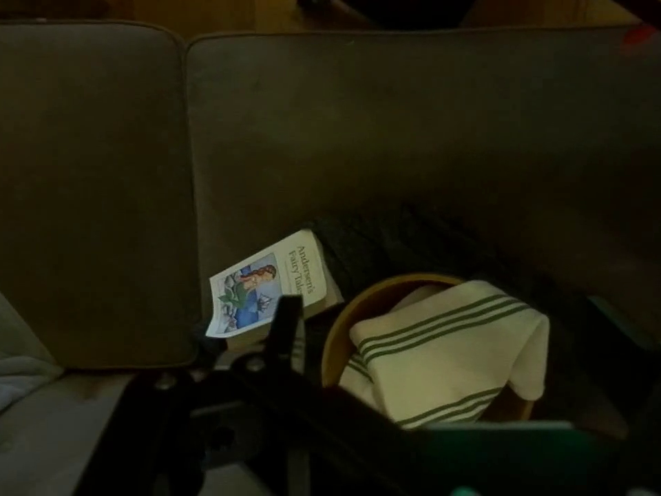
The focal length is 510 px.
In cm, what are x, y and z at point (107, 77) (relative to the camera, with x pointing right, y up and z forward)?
(-34.6, 26.5, 79.7)

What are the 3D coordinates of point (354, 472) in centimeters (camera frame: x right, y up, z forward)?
(0.4, -3.5, 7.9)

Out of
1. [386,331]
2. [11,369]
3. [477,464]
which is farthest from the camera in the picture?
[11,369]

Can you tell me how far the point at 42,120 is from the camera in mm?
795

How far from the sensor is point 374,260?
72.4 cm

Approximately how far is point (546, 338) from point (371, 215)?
298 millimetres

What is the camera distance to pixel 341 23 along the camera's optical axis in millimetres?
1215

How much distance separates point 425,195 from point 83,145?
538 mm

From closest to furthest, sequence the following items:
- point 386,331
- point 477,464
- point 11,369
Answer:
point 477,464
point 386,331
point 11,369

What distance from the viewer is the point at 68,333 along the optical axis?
848mm

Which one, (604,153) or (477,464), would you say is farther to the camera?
(604,153)

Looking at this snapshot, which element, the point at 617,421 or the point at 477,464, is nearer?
the point at 477,464

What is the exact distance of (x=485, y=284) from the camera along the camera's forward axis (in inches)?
24.53

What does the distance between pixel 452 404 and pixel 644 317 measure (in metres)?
0.395

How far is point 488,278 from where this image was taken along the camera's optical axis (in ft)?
2.230

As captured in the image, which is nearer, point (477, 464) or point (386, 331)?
point (477, 464)

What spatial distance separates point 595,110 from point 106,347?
0.876 m

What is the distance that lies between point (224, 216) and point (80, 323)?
0.298 m

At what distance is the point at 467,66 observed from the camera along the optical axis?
2.515 ft

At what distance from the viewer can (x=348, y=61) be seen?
0.774 m

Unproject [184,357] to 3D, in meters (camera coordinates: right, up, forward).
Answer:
(-0.254, -0.191, 0.886)

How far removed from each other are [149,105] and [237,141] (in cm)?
14.9

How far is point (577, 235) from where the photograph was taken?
785 millimetres
